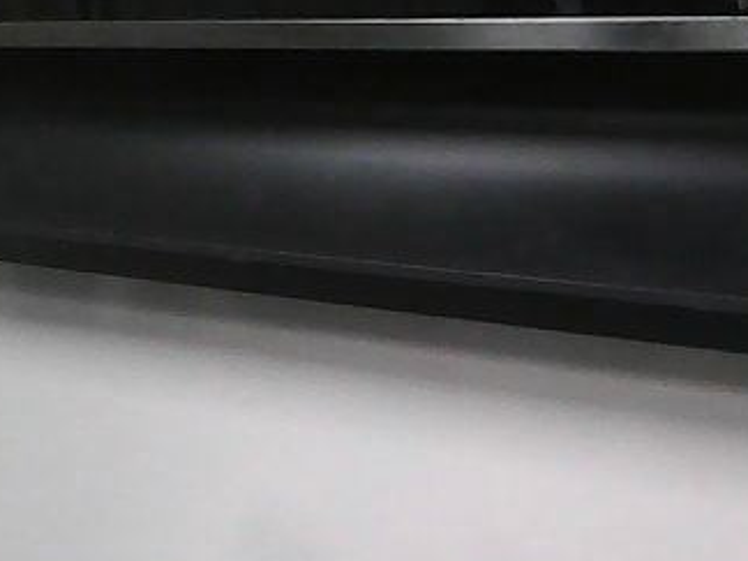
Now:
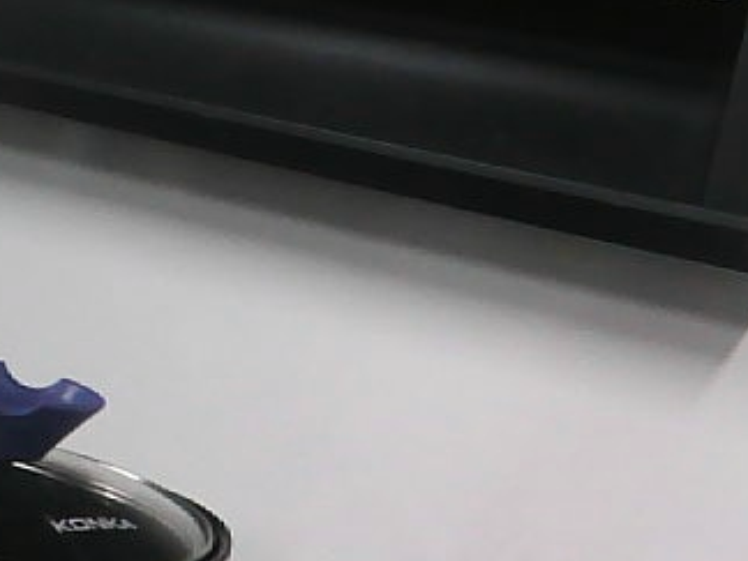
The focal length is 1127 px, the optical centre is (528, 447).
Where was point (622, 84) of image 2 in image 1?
[686, 156]
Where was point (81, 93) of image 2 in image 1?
[108, 250]
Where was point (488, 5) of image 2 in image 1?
[520, 86]
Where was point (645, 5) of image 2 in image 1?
[699, 61]
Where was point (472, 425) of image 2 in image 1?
[576, 545]
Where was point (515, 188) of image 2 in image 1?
[581, 301]
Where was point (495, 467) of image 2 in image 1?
out of view
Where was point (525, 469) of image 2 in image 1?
out of view
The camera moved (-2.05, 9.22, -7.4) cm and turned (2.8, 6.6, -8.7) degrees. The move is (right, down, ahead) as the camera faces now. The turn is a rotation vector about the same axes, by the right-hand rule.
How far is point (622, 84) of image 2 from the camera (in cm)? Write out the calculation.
Match in image 1: (686, 156)
Lens distortion: small
Without the rotation = (686, 156) rotated by (-2.8, -6.6, 8.7) degrees = (592, 234)
Disparity in y = 234 − 84 = 150 px
Pixels from centre = 234 − 447 = -213 px
Depth = (focal length × move down − pixels from centre × move ahead) / disparity = (1127 × 9.22 − (-213) × (-7.4)) / 150 = (10390.94 − 1576.2) / 150 = 8814.74 / 150 = 58.8 cm
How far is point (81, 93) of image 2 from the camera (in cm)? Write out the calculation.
Match in image 1: (108, 250)
Lens distortion: small
Without the rotation = (108, 250) rotated by (-2.8, -6.6, 8.7) degrees = (-9, 224)
Disparity in y = 224 − 93 = 131 px
Pixels from centre = 224 − 447 = -223 px
Depth = (focal length × move down − pixels from centre × move ahead) / disparity = (1127 × 9.22 − (-223) × (-7.4)) / 131 = (10390.94 − 1650.2) / 131 = 8740.74 / 131 = 66.7 cm
